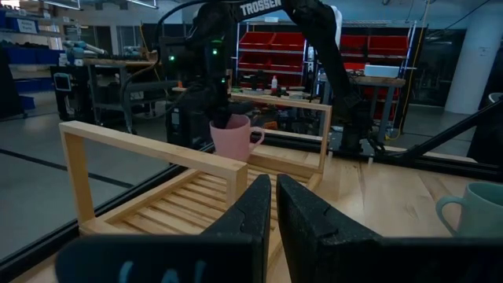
**Question:** Is the mug at x=232, y=136 within a radius of 20 cm around the gripper fingertips? (Y/N)
**Answer:** N

